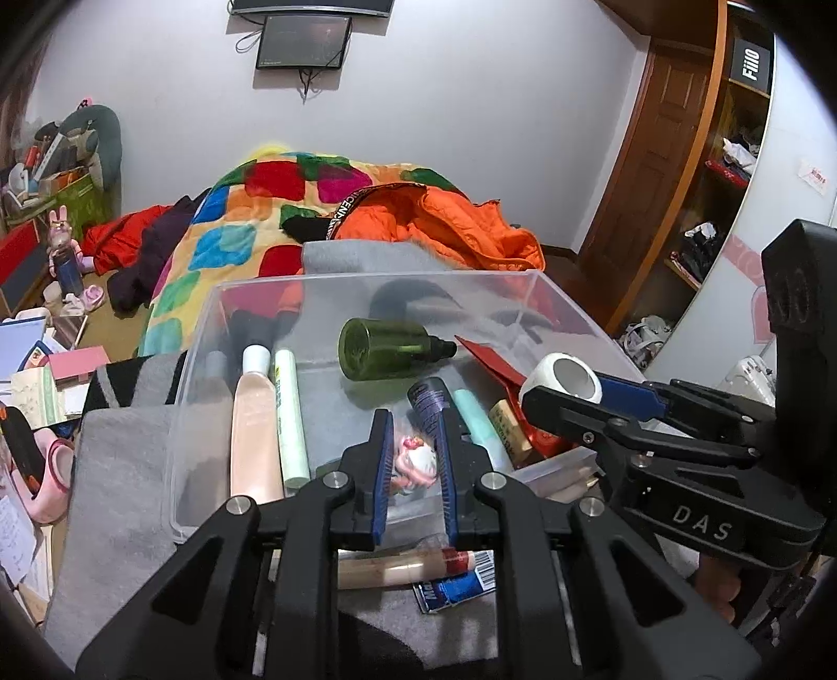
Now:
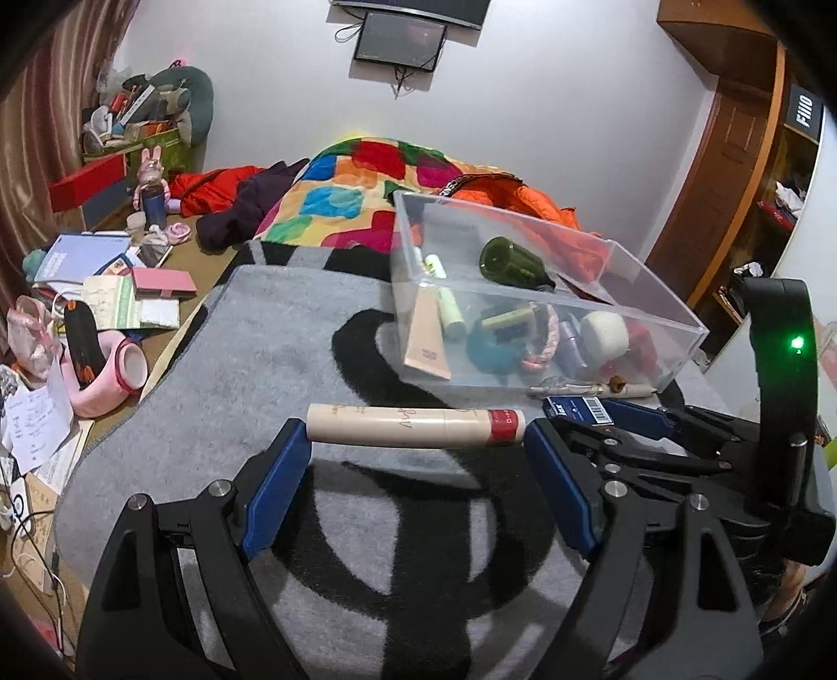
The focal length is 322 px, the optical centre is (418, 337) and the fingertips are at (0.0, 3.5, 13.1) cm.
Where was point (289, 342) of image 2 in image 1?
[132, 525]
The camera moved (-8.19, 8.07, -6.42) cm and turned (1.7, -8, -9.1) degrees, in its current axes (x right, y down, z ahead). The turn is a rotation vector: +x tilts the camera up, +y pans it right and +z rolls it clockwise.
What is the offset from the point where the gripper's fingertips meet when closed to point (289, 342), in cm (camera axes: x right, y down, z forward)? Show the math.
In image 1: (132, 525)
Lens distortion: too large to triangulate
Depth by eye ≈ 19.0 cm
Right of the camera ≈ -8.1 cm
Down from the camera ≈ 0.3 cm
From the fingertips = (right, down, depth) - fingertips = (-8.1, 0.3, 19.0) - (0.0, 3.5, 13.1) = (-8.1, -3.2, 5.9) cm
Between the fingers? no
